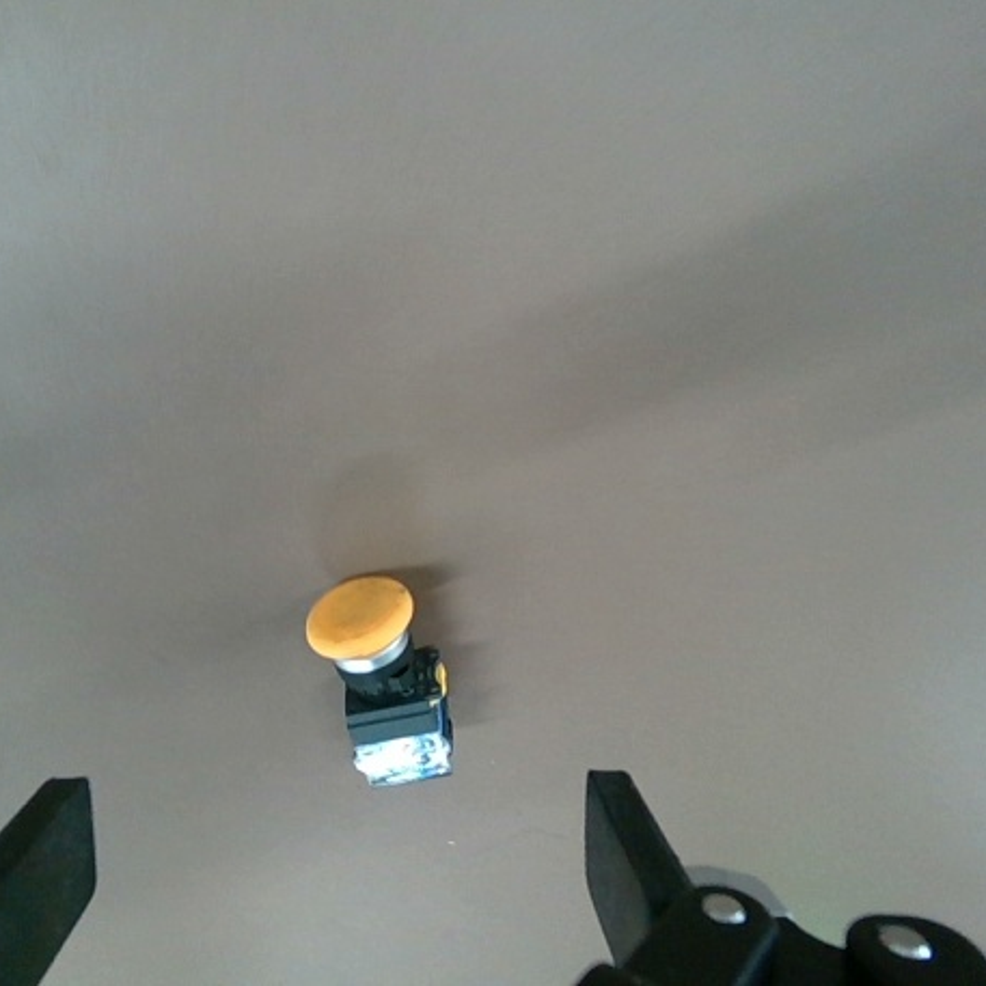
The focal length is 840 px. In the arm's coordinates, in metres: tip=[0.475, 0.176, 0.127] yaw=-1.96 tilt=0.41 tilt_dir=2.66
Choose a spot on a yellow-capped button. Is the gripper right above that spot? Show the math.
Yellow-capped button: pixel (363, 613)
Spot straight below the gripper: (381, 468)
Gap right in the image ~ -0.006 m
Gap up in the image ~ -0.046 m
Image right, in the arm's axes = (cos(yaw), sin(yaw)) = (cos(-1.96), sin(-1.96)) = (-0.379, -0.925)
Image up, in the arm's axes = (-sin(yaw), cos(yaw)) = (0.925, -0.379)
Move = gap right * image right + gap up * image up = -0.006 * (-0.379, -0.925) + (-0.046) * (0.925, -0.379) = (-0.040, 0.023) m
Goal = tip + move = (0.475, 0.176) + (-0.040, 0.023) = (0.435, 0.199) m
Length of the move = sqrt((-0.040)**2 + 0.023**2) = 0.046 m
Lined up (within 0.02 m)? 0.046 >= 0.02, so no
